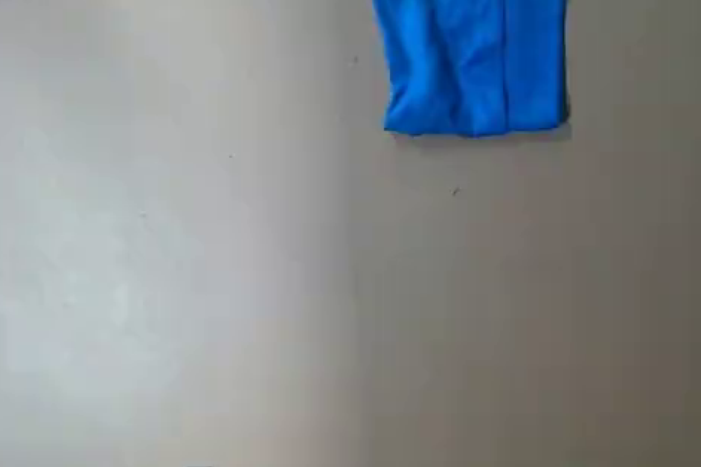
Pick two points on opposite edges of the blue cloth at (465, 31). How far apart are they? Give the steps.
True span ≈ 16.8 cm
Edges: (382, 39), (563, 23)
Apparent span = √((563 - 382)² + (39 - 23)²) = 182 px
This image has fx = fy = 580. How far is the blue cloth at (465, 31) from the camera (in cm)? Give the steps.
Distance from the camera = focal length · true span / apparent span = 580 · 16.8 / 182 = 53.5 cm
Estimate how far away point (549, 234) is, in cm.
58.2
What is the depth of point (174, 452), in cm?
64.9
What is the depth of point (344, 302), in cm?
60.4
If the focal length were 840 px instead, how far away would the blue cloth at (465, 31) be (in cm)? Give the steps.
Distance from the camera = focal length · true span / apparent span = 840 · 16.8 / 182 = 77.5 cm
